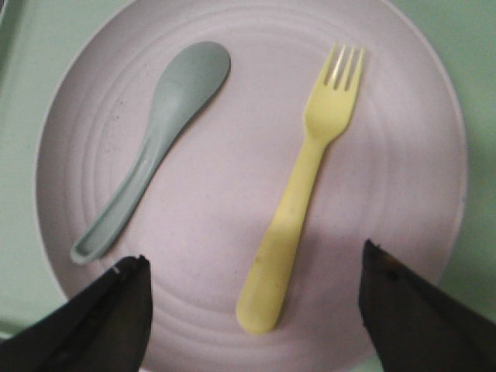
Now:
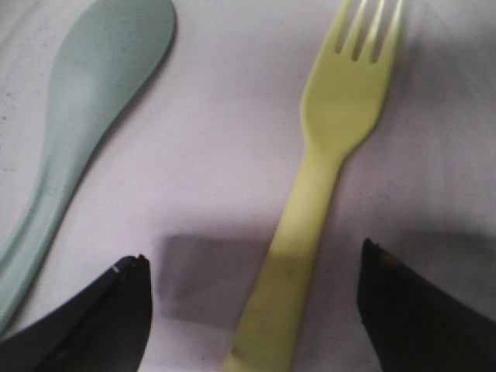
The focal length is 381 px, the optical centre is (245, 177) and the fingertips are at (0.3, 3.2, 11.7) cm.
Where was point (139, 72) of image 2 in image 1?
[208, 91]
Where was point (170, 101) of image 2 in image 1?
[224, 110]
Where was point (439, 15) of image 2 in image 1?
[384, 66]
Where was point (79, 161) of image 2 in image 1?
[166, 142]
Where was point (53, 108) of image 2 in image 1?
[154, 107]
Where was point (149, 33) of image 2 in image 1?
[215, 68]
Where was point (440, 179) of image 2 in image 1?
[384, 171]
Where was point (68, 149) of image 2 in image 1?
[161, 134]
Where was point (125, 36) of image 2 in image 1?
[202, 69]
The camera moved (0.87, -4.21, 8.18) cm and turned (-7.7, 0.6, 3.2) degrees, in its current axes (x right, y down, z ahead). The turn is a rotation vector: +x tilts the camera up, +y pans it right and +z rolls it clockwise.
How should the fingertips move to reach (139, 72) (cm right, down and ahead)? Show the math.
Match in image 1: (208, 91)
Lens distortion: small
Without the rotation = (208, 91) rotated by (7.7, -0.6, -3.2) degrees = (196, 38)
Disparity in x = 196 − 139 = 57 px
Pixels from centre = 196 − 245 = -49 px
Depth = (focal length × move right − pixels from centre × move ahead) / disparity = (381 × 0.87 − (-49) × 8.18) / 57 = (331.47 − (-400.82)) / 57 = 732.29 / 57 = 12.8 cm
Right of the camera = (x − centre x) × depth / focal length = (139 − 245) × 12.8 / 381 = -3.6 cm
Down from the camera = (y − centre y) × depth / focal length = (72 − 177) × 12.8 / 381 = -3.5 cm
From the fingertips = (right, down, depth) − fingertips = (-3.6, -3.5, 12.8) − (0.3, 3.2, 11.7) = (-3.9, -6.7, 1.1) cm
Between the fingers? no
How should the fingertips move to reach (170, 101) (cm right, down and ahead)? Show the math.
Match in image 1: (224, 110)
Lens distortion: small
Without the rotation = (224, 110) rotated by (7.7, -0.6, -3.2) degrees = (214, 57)
Disparity in x = 214 − 170 = 44 px
Pixels from centre = 214 − 245 = -31 px
Depth = (focal length × move right − pixels from centre × move ahead) / disparity = (381 × 0.87 − (-31) × 8.18) / 44 = (331.47 − (-253.58)) / 44 = 585.05 / 44 = 13.3 cm
Right of the camera = (x − centre x) × depth / focal length = (170 − 245) × 13.3 / 381 = -2.6 cm
Down from the camera = (y − centre y) × depth / focal length = (101 − 177) × 13.3 / 381 = -2.7 cm
From the fingertips = (right, down, depth) − fingertips = (-2.6, -2.7, 13.3) − (0.3, 3.2, 11.7) = (-2.9, -5.9, 1.6) cm
Between the fingers? no
